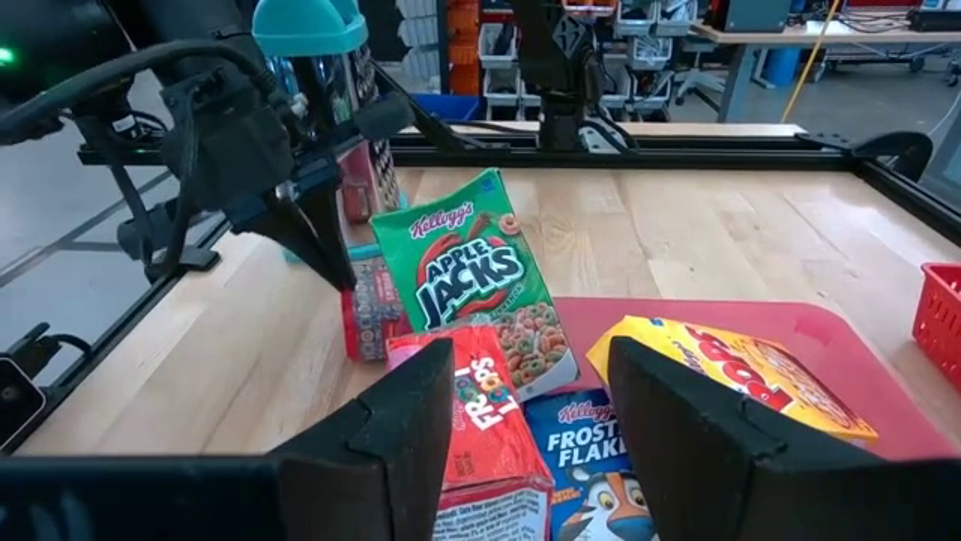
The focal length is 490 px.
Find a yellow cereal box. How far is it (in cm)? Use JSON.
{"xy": [748, 362], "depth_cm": 24.7}
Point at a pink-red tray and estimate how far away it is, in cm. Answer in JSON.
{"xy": [816, 335], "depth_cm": 28.1}
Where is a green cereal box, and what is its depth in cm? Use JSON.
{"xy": [458, 257], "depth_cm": 25.4}
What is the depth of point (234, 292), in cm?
41.2
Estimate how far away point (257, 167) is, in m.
0.23
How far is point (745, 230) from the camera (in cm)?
48.6
